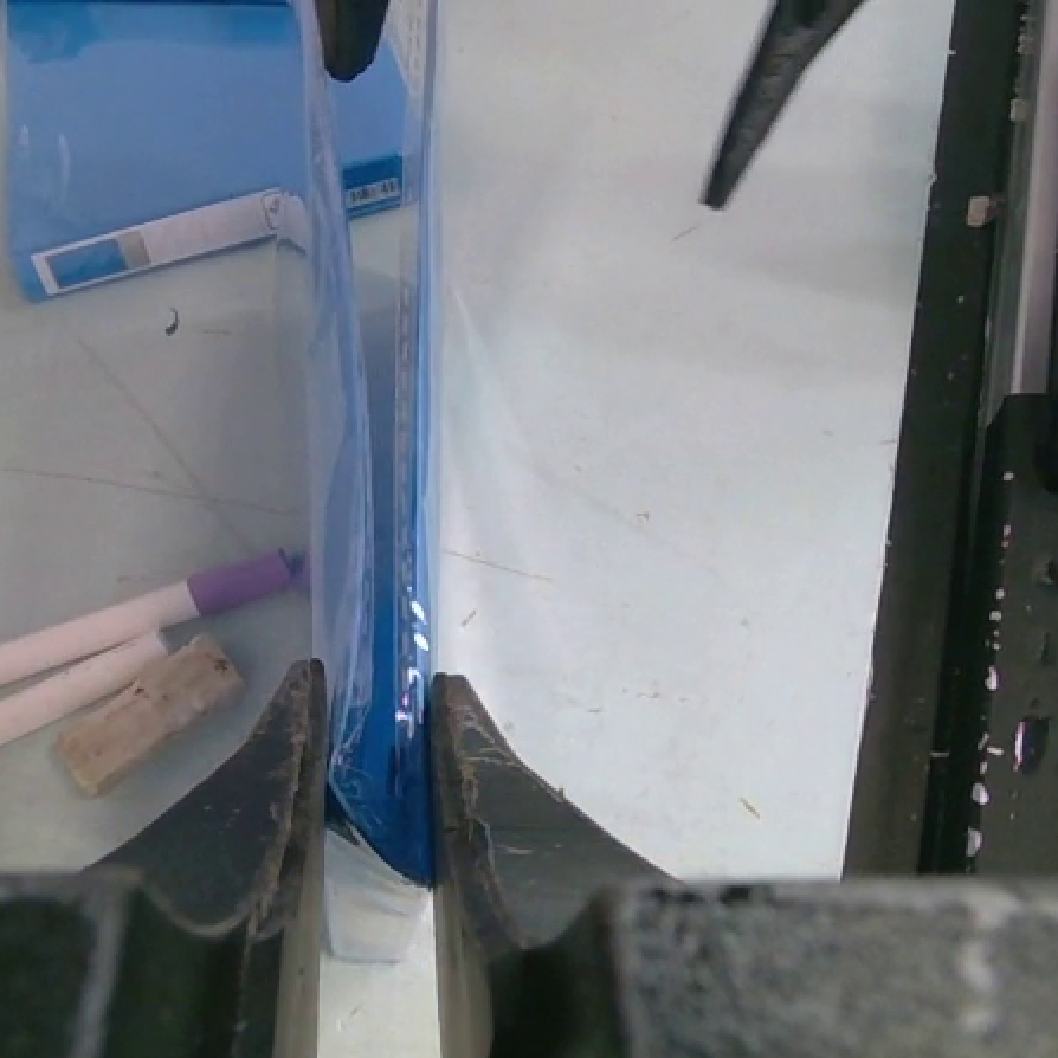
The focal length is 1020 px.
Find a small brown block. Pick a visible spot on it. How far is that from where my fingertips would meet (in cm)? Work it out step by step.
Where the fingertips would meet: pixel (394, 693), depth: about 14.9 cm
Small brown block: pixel (188, 685), depth: about 29.6 cm
Forward = object depth - fingertip depth = 29.6 - 14.9 = 14.7 cm
Right of the fingertips: about -6.2 cm
Down from the fingertips: about 1.5 cm
Distance = sqrt(forward^2 + right^2 + down^2) = sqrt(14.7^2 + (-6.2)^2 + 1.5^2) = 16.0 cm
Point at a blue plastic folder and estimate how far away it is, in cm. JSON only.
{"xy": [159, 152], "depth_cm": 39.2}
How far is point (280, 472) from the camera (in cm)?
33.8
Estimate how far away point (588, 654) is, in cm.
29.9
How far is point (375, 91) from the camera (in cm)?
39.2
